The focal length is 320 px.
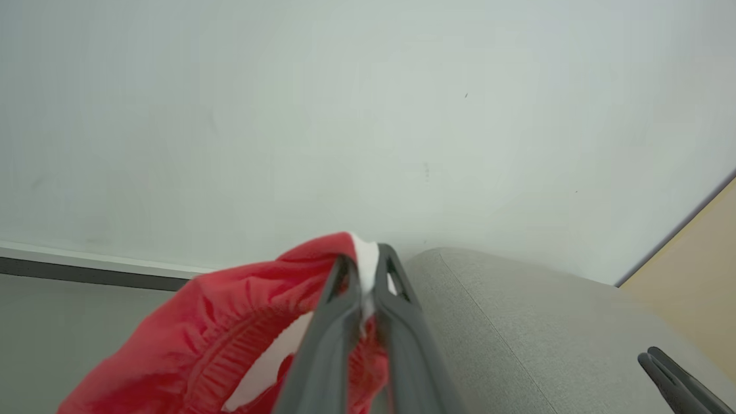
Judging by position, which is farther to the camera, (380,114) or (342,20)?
(380,114)

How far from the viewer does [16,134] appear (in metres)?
0.411

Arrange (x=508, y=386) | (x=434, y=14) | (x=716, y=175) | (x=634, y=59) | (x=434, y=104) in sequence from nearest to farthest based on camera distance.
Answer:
(x=508, y=386) < (x=434, y=14) < (x=434, y=104) < (x=634, y=59) < (x=716, y=175)

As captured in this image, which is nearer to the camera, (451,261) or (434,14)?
(434,14)

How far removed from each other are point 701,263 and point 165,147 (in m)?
1.845

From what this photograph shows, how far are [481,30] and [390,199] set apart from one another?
358mm

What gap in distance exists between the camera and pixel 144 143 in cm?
48.1

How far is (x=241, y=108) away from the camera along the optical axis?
0.507m

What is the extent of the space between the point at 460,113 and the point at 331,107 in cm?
27.0

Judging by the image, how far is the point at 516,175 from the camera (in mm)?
830

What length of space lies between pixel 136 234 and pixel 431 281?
55.2 centimetres

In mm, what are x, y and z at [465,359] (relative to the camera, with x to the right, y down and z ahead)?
(158, 247, 507)

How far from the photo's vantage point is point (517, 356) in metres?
0.478

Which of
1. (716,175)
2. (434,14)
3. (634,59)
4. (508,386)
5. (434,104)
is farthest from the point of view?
(716,175)

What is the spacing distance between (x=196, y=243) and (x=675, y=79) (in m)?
1.223

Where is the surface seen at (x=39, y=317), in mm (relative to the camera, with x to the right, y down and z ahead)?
(-532, 178, 468)

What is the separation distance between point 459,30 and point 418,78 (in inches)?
3.92

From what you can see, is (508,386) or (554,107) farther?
(554,107)

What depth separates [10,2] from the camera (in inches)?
13.55

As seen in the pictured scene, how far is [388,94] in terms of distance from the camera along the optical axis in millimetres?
586

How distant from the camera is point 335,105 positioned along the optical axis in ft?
1.841

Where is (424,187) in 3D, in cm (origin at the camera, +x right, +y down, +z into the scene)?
(12.9, -4.4, 74.3)

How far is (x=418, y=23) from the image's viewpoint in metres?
0.537
